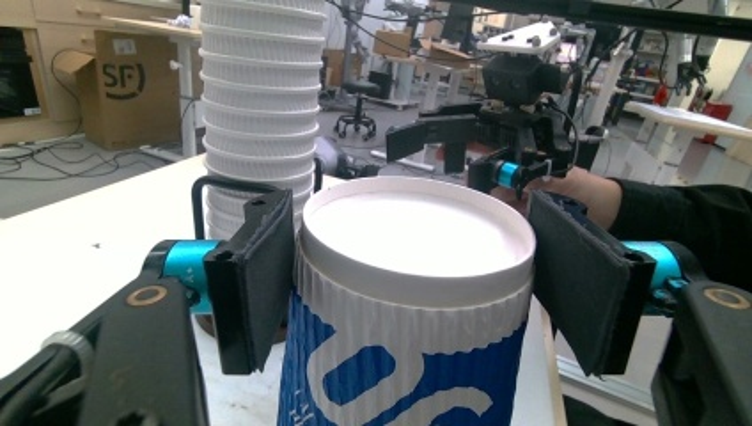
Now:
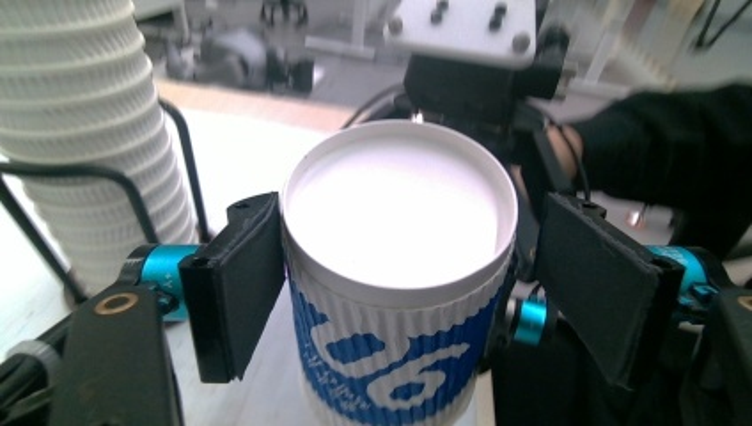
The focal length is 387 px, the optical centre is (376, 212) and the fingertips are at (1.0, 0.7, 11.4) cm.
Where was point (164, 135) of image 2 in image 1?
[309, 180]
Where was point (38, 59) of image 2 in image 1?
[264, 106]
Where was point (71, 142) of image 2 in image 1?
[261, 166]
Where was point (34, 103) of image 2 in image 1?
[252, 135]
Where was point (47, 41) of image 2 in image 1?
[271, 96]
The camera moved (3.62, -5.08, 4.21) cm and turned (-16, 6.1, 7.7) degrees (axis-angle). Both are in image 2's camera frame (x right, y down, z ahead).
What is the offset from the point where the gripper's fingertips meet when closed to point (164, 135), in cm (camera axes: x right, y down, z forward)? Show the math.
In image 1: (309, 180)
Lens distortion: small
Corrected for the turn = (309, 180) rotated by (16, -6.1, -7.7) degrees = (248, 77)
Disparity in x = 248 - 164 = 84 px
Pixels from centre = 248 - 376 = -128 px
Depth = (focal length * move right - pixels from centre * move ahead) / disparity = (387 * 3.62 - (-128) * 4.21) / 84 = (1400.94 - (-538.88)) / 84 = 1939.82 / 84 = 23.1 cm
Right of the camera = (x - centre x) * depth / focal length = (164 - 376) * 23.1 / 387 = -12.7 cm
Down from the camera = (y - centre y) * depth / focal length = (135 - 212) * 23.1 / 387 = -4.6 cm
Offset = (right, down, depth) - fingertips = (-12.7, -4.6, 23.1) - (1.0, 0.7, 11.4) = (-13.7, -5.3, 11.7) cm
Between the fingers? no
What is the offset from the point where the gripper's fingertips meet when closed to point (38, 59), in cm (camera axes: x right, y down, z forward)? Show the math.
In image 1: (264, 106)
Lens distortion: small
Corrected for the turn = (264, 106) rotated by (16, -6.1, -7.7) degrees = (176, -8)
Disparity in x = 176 - 38 = 138 px
Pixels from centre = 176 - 376 = -200 px
Depth = (focal length * move right - pixels from centre * move ahead) / disparity = (387 * 3.62 - (-200) * 4.21) / 138 = (1400.94 - (-842)) / 138 = 2242.94 / 138 = 16.3 cm
Right of the camera ~ -14.4 cm
Down from the camera ~ -6.5 cm
Offset = (right, down, depth) - fingertips = (-14.4, -6.5, 16.3) - (1.0, 0.7, 11.4) = (-15.4, -7.2, 4.9) cm
Between the fingers? no
